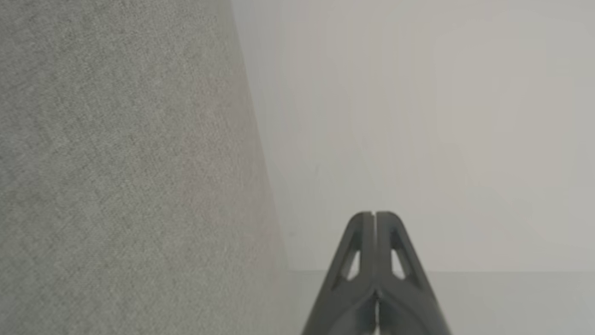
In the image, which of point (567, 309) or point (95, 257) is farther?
point (567, 309)

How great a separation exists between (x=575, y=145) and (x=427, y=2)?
12.45 inches

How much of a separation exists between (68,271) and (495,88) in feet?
1.828

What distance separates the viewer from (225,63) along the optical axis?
0.358 m

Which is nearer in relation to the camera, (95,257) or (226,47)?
(95,257)

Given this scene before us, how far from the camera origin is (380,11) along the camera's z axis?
56.1 centimetres

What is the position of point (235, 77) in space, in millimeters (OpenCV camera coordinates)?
(-51, -79, 385)

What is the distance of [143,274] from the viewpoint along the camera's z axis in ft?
0.772

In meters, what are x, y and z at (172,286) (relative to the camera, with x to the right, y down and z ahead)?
(-0.072, 0.070, 0.260)

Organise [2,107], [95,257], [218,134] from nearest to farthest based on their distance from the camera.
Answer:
[2,107]
[95,257]
[218,134]

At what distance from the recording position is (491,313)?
0.851m

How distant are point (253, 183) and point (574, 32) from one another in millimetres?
448

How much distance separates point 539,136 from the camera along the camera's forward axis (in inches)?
22.95

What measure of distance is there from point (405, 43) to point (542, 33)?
18.4 centimetres

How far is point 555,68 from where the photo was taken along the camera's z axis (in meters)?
0.520

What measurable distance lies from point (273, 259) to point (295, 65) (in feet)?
0.994

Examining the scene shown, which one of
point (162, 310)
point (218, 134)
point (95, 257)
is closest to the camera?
point (95, 257)

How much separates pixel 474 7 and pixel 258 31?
0.297 meters

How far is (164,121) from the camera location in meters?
0.261

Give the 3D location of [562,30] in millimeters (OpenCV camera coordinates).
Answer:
(344, -182, 491)

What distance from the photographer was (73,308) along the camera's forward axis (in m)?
0.192

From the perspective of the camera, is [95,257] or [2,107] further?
[95,257]

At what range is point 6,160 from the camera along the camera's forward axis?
0.547 feet
